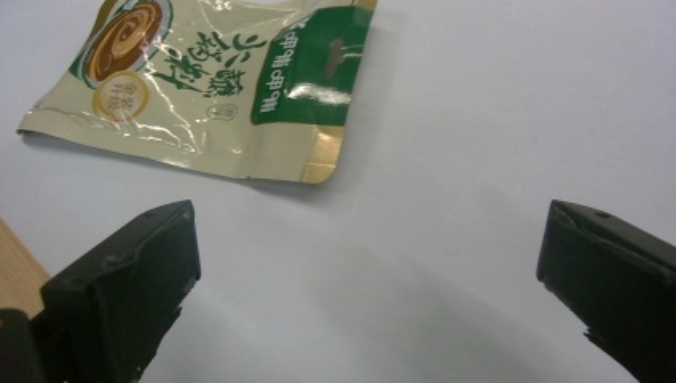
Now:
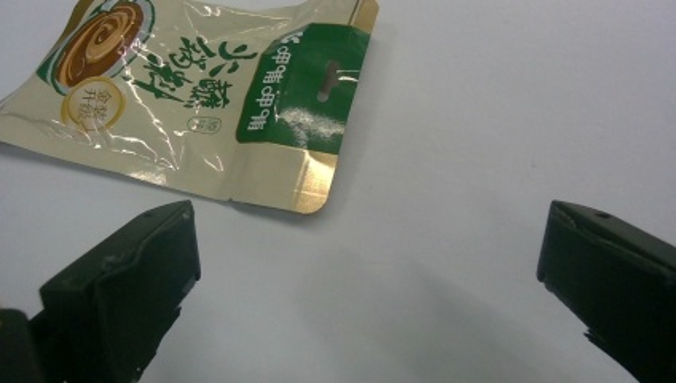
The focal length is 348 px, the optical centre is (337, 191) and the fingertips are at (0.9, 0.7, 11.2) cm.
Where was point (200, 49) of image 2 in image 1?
[215, 43]
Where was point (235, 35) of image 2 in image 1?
[247, 29]
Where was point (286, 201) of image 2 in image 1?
[296, 174]
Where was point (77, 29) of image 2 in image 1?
[103, 28]
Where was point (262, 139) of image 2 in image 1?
[274, 119]
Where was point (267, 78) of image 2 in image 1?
[275, 63]
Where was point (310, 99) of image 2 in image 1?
[317, 77]
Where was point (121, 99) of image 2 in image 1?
[146, 91]
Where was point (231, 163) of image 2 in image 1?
[248, 144]
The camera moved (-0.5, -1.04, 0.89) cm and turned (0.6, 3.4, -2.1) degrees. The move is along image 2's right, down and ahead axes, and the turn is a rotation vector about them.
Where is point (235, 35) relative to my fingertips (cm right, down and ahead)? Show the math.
Same point in image 1: (247, 29)
Lens distortion: small, but the point shifts too little to triangulate reliably
Estimated depth: about 19.8 cm
Right of the camera = (x - centre x) * depth / focal length = (235 - 337) * 19.8 / 348 = -5.8 cm
Down from the camera = (y - centre y) * depth / focal length = (35 - 191) * 19.8 / 348 = -8.9 cm
From the fingertips = (right, down, depth) - fingertips = (-5.8, -8.9, 19.8) - (0.9, 0.7, 11.2) = (-6.7, -9.6, 8.6) cm
Would closing now pinch that exact spot? no
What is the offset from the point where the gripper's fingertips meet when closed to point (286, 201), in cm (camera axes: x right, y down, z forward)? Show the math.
Same point in image 1: (296, 174)
Lens distortion: small
Without the rotation = (296, 174) rotated by (-0.6, -3.4, 2.1) degrees = (276, 176)
Shift in y = 176 - 201 = -25 px
Pixels from centre = 176 - 191 = -15 px
Depth = (focal length * move down - pixels from centre * move ahead) / shift = (348 * (-1.04) - (-15) * 0.89) / (-25) = (-361.92 - (-13.35)) / (-25) = -348.57 / (-25) = 13.9 cm
Right of the camera = (x - centre x) * depth / focal length = (286 - 337) * 13.9 / 348 = -2.0 cm
Down from the camera = (y - centre y) * depth / focal length = (201 - 191) * 13.9 / 348 = 0.4 cm
From the fingertips = (right, down, depth) - fingertips = (-2.0, 0.4, 13.9) - (0.9, 0.7, 11.2) = (-2.9, -0.3, 2.7) cm
Would closing now pinch that exact spot? no
